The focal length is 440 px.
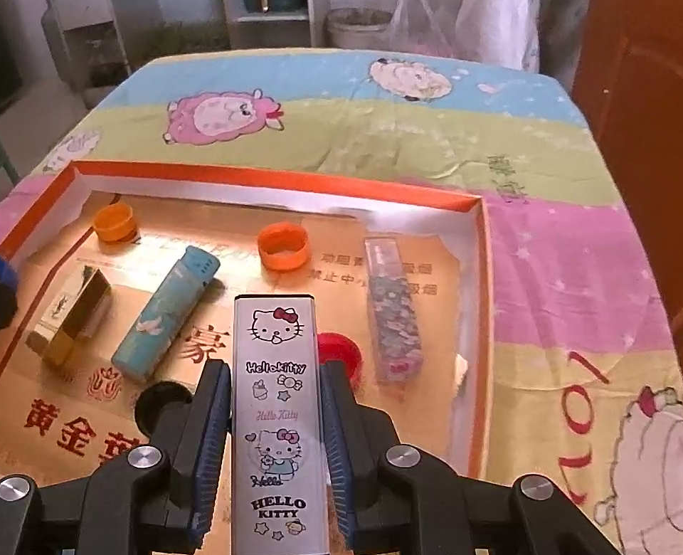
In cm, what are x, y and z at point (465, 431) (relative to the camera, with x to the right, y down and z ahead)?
(5.7, 6.8, 18.3)

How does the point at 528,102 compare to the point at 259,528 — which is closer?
the point at 259,528

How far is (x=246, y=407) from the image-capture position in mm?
114

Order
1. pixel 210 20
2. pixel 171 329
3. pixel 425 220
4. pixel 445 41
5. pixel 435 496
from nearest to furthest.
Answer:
pixel 435 496
pixel 171 329
pixel 425 220
pixel 445 41
pixel 210 20

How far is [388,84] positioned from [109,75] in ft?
6.054

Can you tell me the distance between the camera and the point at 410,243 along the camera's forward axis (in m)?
0.264

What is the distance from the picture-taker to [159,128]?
1.229ft

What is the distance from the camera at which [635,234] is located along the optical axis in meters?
0.284

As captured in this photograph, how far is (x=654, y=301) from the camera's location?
0.244 metres

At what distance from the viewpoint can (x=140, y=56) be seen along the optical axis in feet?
5.287

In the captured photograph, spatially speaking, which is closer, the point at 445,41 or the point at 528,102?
the point at 528,102

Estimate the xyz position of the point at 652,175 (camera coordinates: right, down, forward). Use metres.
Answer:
(0.515, -0.154, 0.571)

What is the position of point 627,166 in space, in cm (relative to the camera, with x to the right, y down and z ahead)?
(52.2, -18.7, 65.2)

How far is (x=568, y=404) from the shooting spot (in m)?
0.201

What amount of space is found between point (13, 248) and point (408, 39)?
1.141 meters

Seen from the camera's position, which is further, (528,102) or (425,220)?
(528,102)

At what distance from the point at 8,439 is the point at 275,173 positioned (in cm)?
22.6

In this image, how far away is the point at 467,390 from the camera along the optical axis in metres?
0.196

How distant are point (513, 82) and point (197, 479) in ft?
1.637

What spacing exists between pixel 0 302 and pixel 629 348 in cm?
31.6

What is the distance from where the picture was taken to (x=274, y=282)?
0.246 meters

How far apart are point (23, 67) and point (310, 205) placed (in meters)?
2.935

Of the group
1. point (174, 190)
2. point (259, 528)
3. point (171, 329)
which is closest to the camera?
point (259, 528)
